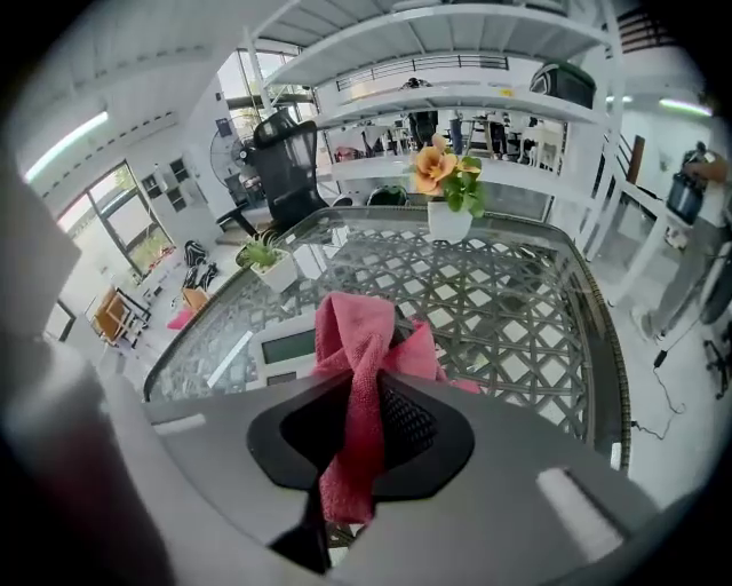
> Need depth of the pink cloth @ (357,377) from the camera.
3.7 inches
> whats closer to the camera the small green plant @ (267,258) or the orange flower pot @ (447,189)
The orange flower pot
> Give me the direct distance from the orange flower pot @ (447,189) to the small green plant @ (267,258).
9.9 inches
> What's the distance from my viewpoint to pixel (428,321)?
7.3 inches
